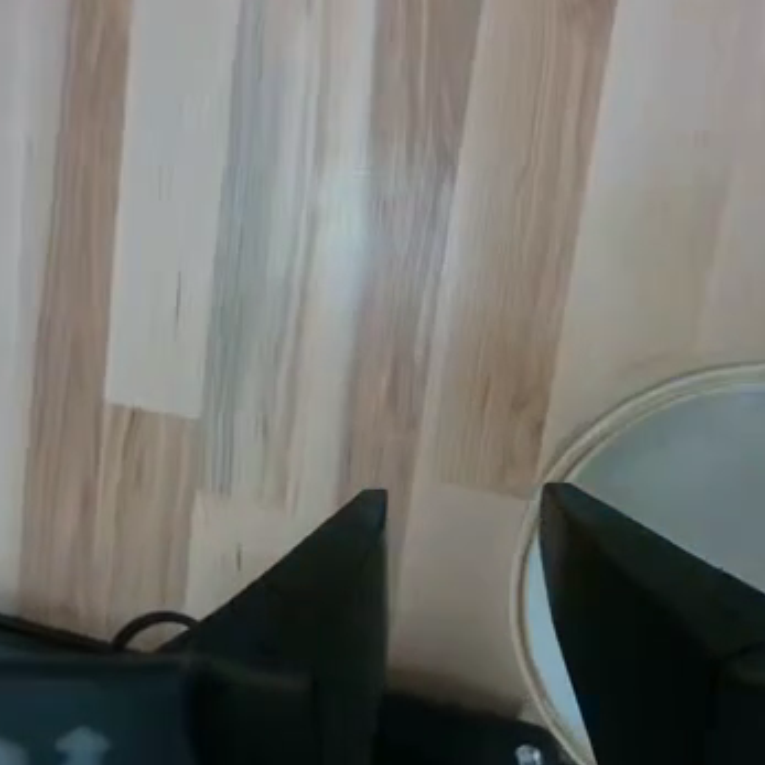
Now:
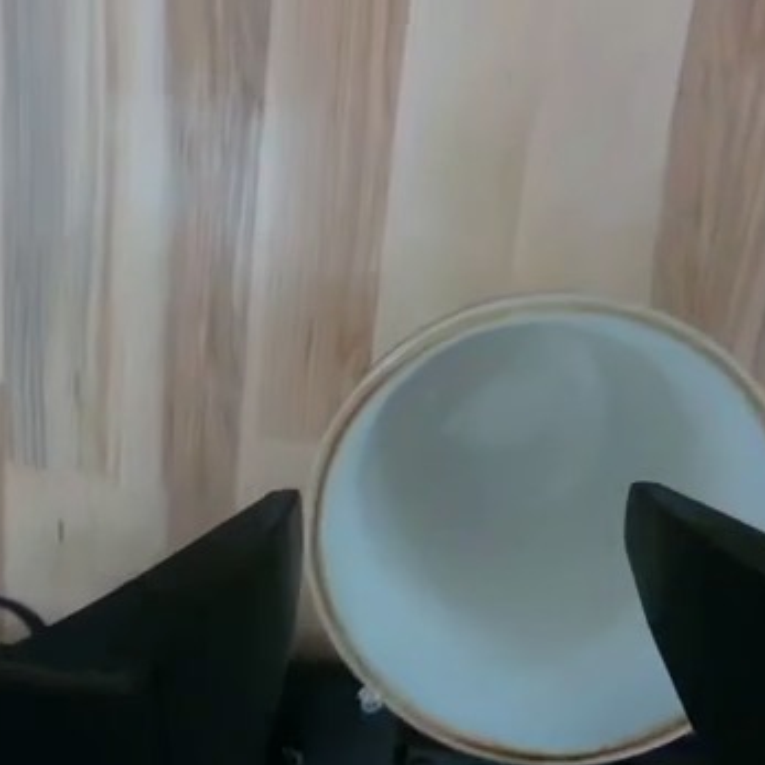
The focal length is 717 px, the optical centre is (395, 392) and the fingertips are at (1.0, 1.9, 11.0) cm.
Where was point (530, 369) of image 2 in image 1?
[744, 440]
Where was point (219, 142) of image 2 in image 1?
[412, 206]
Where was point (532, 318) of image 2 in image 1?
[757, 386]
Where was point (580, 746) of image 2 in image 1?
out of view
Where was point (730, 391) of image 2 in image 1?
out of view
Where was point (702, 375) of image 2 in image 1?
out of view
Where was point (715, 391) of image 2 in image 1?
out of view
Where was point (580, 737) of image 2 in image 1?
out of view
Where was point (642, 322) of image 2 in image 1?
out of view
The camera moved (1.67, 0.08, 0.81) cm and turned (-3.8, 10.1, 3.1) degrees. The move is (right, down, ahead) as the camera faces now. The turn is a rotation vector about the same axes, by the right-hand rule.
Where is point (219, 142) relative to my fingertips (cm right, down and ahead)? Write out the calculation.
Match in image 1: (412, 206)
Lens distortion: small
With the camera's turn undone = (412, 206) rotated by (3.8, -10.1, -3.1) degrees = (272, 154)
Parallax in x = 272 − 219 = 53 px
Pixels from centre = 272 − 395 = -123 px
Depth = (focal length × move right − pixels from centre × move ahead) ÷ parallax = (717 × 1.67 − (-123) × 0.81) ÷ 53 = (1197.39 − (-99.63)) ÷ 53 = 1297.02 ÷ 53 = 24.5 cm
Right of the camera = (x − centre x) × depth ÷ focal length = (219 − 395) × 24.5 ÷ 717 = -6.0 cm
Down from the camera = (y − centre y) × depth ÷ focal length = (142 − 392) × 24.5 ÷ 717 = -8.5 cm
From the fingertips = (right, down, depth) − fingertips = (-6.0, -8.5, 24.5) − (1.0, 1.9, 11.0) = (-7.0, -10.4, 13.5) cm
Between the fingers? no
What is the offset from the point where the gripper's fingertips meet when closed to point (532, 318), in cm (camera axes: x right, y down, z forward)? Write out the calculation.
Match in image 1: (757, 386)
Lens distortion: small
With the camera's turn undone = (757, 386) rotated by (3.8, -10.1, -3.1) degrees = (609, 325)
Parallax in x = 609 − 532 = 77 px
Pixels from centre = 609 − 395 = 214 px
Depth = (focal length × move right − pixels from centre × move ahead) ÷ parallax = (717 × 1.67 − 214 × 0.81) ÷ 77 = (1197.39 − 173.34) ÷ 77 = 1024.05 ÷ 77 = 13.3 cm
Right of the camera = (x − centre x) × depth ÷ focal length = (532 − 395) × 13.3 ÷ 717 = 2.5 cm
Down from the camera = (y − centre y) × depth ÷ focal length = (318 − 392) × 13.3 ÷ 717 = -1.4 cm
From the fingertips = (right, down, depth) − fingertips = (2.5, -1.4, 13.3) − (1.0, 1.9, 11.0) = (1.5, -3.3, 2.3) cm
Between the fingers? no
